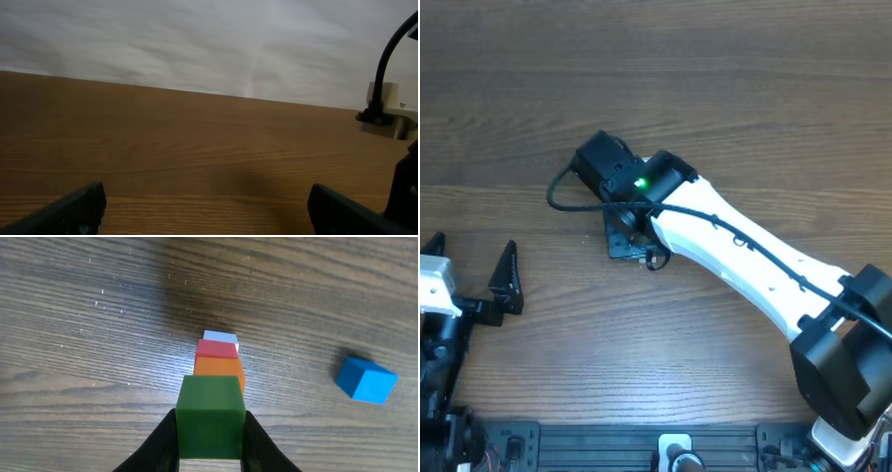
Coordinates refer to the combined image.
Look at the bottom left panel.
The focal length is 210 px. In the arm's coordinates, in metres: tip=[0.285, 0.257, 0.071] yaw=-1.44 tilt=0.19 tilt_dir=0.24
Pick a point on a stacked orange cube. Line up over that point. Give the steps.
Stacked orange cube: at (219, 366)
Going straight down, the gripper lands at: (208, 422)
Offset right in the image ≈ 0.004 m
Offset up in the image ≈ 0.019 m
Image right, in the arm's axes = (cos(yaw), sin(yaw)) = (cos(-1.44), sin(-1.44)) = (0.130, -0.991)
Image up, in the arm's axes = (-sin(yaw), cos(yaw)) = (0.991, 0.130)
Move = offset right * image right + offset up * image up = 0.004 * (0.130, -0.991) + 0.019 * (0.991, 0.130) = (0.019, -0.001) m
Target = tip + move = (0.285, 0.257) + (0.019, -0.001) = (0.304, 0.256) m
Distance to move = sqrt(0.019^2 + (-0.001)^2) = 0.019 m
Lined up to begin with (within 0.02 m)? 0.019 < 0.02, so yes
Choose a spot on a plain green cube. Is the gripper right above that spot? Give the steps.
Plain green cube: at (210, 408)
Going straight down, the gripper lands at: (208, 422)
Offset right in the image ≈ 0.001 m
Offset up in the image ≈ 0.015 m
Image right, in the arm's axes = (cos(yaw), sin(yaw)) = (cos(-1.44), sin(-1.44)) = (0.130, -0.991)
Image up, in the arm's axes = (-sin(yaw), cos(yaw)) = (0.991, 0.130)
Move = offset right * image right + offset up * image up = 0.001 * (0.130, -0.991) + 0.015 * (0.991, 0.130) = (0.015, 0.001) m
Target = tip + move = (0.285, 0.257) + (0.015, 0.001) = (0.300, 0.258) m
Distance to move = sqrt(0.015^2 + 0.001^2) = 0.015 m
Lined up (within 0.02 m)? 0.015 < 0.02, so yes
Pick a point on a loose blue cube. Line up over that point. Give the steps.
Loose blue cube: at (366, 378)
Going straight down, the gripper lands at: (208, 422)
Offset right in the image ≈ 0.115 m
Offset up in the image ≈ -0.003 m
Image right, in the arm's axes = (cos(yaw), sin(yaw)) = (cos(-1.44), sin(-1.44)) = (0.130, -0.991)
Image up, in the arm's axes = (-sin(yaw), cos(yaw)) = (0.991, 0.130)
Move = offset right * image right + offset up * image up = 0.115 * (0.130, -0.991) + (-0.003) * (0.991, 0.130) = (0.012, -0.114) m
Target = tip + move = (0.285, 0.257) + (0.012, -0.114) = (0.297, 0.143) m
Distance to move = sqrt(0.012^2 + (-0.114)^2) = 0.115 m
Lined up to begin with (within 0.02 m)? 0.115 >= 0.02, so no
